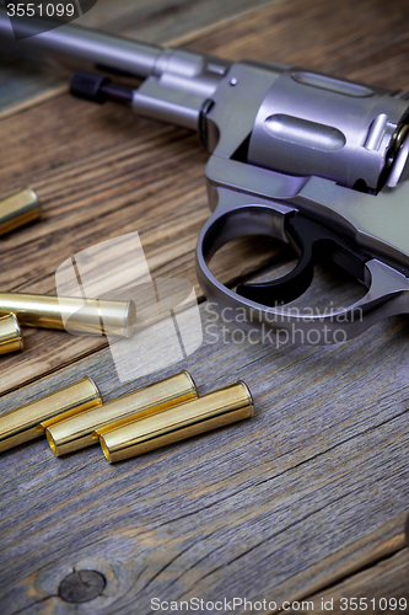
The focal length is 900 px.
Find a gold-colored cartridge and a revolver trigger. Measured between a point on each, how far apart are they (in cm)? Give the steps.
Gold-colored cartridge: pixel (178, 423), depth ~ 21.3 cm
Revolver trigger: pixel (308, 256), depth ~ 22.7 cm
Gap across the image ~ 5.1 cm
Depth gap = 22.7 - 21.3 = 1.4 cm
Straight-line distance = sqrt(gap across the image**2 + depth gap**2) = sqrt(5.1**2 + 1.4**2) = 5.3 cm
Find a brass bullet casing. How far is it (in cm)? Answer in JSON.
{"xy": [119, 412], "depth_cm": 21.7}
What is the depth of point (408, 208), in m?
0.213
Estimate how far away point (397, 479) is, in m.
0.206
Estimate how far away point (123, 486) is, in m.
0.208
